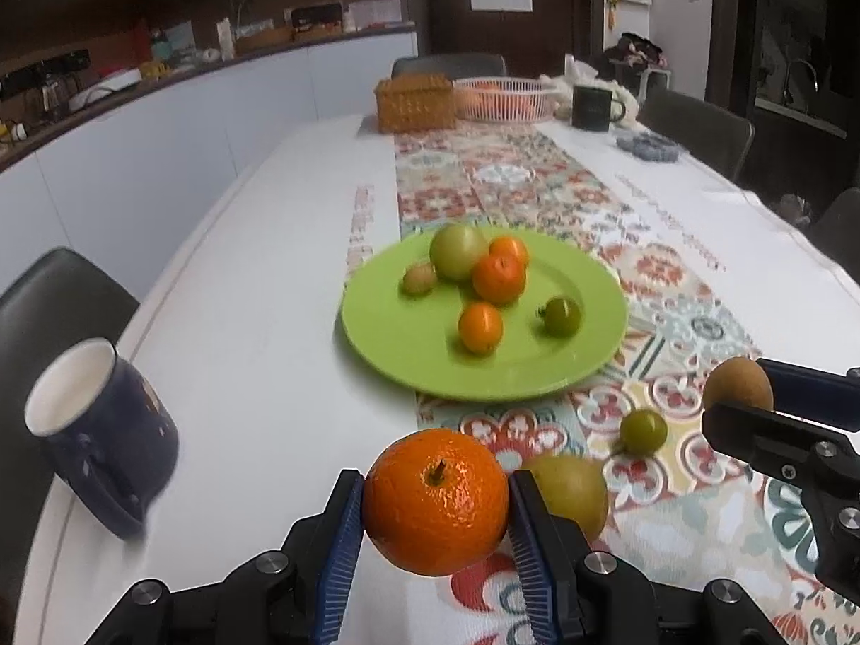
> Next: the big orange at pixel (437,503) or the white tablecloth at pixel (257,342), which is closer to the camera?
the big orange
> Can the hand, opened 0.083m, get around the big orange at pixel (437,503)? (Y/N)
Y
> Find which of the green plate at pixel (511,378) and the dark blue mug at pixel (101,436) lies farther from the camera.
the green plate
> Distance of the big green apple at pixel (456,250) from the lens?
approximately 340mm
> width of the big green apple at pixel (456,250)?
approximately 42mm
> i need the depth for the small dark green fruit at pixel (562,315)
approximately 299mm
